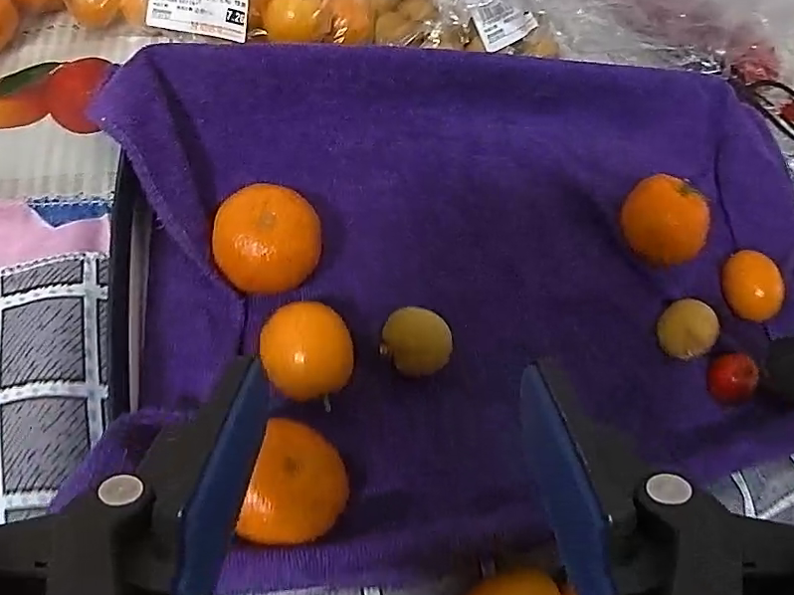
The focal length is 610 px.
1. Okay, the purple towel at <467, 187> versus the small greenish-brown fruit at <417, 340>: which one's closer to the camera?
The small greenish-brown fruit
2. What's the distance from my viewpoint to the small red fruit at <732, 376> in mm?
Roughly 234 millimeters
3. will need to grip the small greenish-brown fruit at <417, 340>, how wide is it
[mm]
Roughly 25 millimeters
